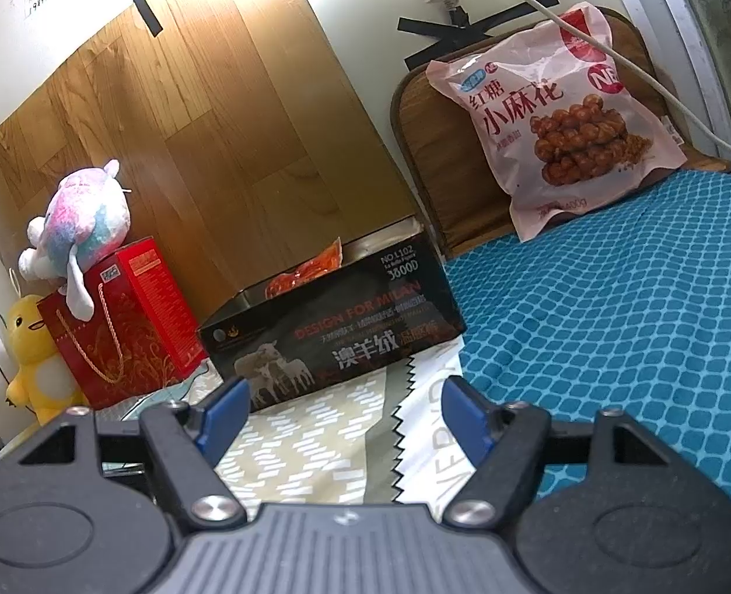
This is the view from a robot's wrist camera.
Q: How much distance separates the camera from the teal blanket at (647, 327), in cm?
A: Roughly 20.7cm.
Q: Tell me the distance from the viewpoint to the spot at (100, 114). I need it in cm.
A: Around 53.5cm.
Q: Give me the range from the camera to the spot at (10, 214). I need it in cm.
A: Maybe 60.4cm.
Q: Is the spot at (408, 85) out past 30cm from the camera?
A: Yes
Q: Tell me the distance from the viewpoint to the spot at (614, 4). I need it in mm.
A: 424mm or so.
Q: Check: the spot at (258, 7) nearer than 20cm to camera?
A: No
